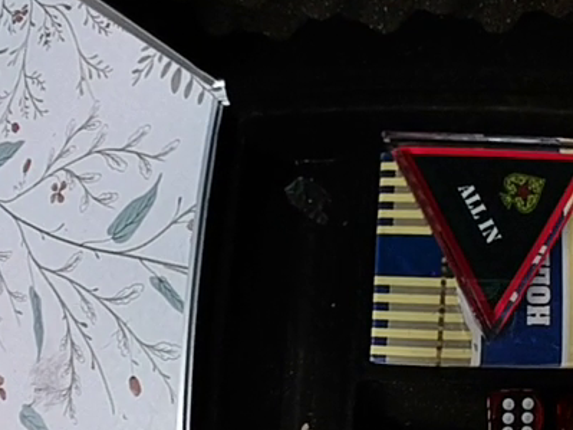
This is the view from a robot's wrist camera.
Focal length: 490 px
- What's the distance to the spot at (203,131) from the camera position?
- 20.4 centimeters
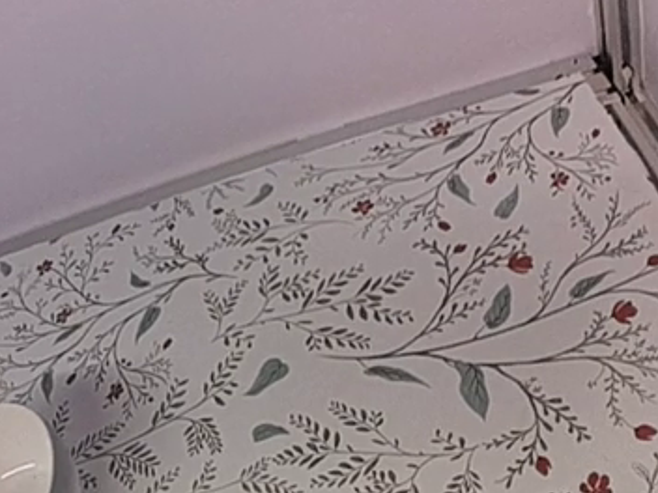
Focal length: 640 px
- What's the distance to the spot at (458,40) from the camera position?
- 49.4 centimeters
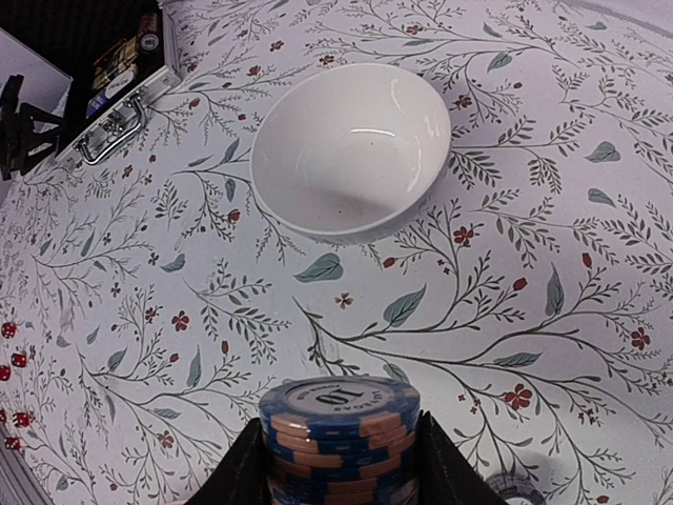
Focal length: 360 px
- What's the distance to the spot at (170,172) from the camera position?
- 31.7 centimeters
